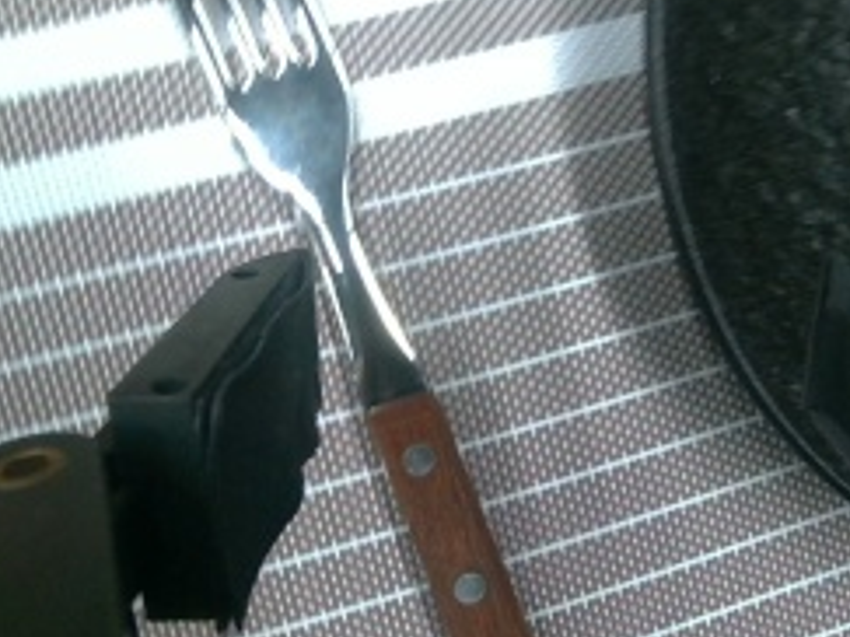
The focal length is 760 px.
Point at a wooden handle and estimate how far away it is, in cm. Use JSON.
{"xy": [484, 596], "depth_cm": 14.3}
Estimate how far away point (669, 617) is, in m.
0.162
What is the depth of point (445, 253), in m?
0.150
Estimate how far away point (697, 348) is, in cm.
15.8
